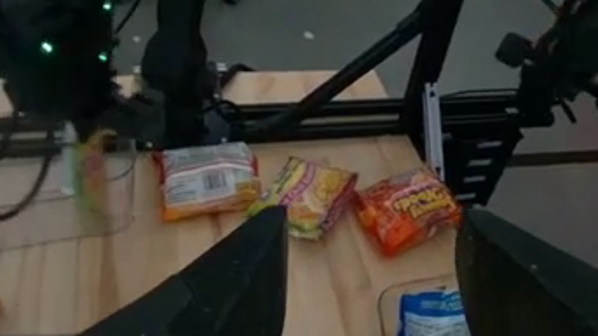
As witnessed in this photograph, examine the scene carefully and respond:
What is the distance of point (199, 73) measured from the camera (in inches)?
30.88

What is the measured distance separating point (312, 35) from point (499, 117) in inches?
75.14

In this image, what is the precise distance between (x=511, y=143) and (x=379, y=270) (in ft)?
1.388

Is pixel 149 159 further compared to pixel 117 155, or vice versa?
pixel 149 159

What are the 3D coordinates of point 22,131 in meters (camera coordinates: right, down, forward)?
(-0.403, -0.054, 0.839)

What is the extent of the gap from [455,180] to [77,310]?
661 mm

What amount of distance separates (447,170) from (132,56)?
1736 millimetres

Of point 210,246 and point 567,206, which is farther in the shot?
point 567,206

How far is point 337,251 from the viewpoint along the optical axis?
75.2 cm

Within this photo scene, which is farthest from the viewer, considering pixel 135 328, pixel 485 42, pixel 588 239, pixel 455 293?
pixel 485 42

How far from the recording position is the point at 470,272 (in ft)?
0.320

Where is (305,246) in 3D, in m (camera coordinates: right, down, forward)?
(0.010, 0.103, 0.753)

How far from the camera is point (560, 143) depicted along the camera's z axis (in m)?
2.444

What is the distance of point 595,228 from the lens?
206.3 centimetres

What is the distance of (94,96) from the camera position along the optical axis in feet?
1.953

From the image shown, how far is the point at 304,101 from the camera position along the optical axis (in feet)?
2.877

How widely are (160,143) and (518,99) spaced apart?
2.049 feet

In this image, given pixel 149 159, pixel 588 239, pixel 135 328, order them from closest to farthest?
pixel 135 328, pixel 149 159, pixel 588 239

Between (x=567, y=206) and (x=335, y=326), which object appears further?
(x=567, y=206)

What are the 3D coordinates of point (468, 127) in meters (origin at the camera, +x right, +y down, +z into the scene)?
(0.292, -0.070, 0.958)

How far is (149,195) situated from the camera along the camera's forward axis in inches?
30.97

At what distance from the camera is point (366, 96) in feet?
3.267

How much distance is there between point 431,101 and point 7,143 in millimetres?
627
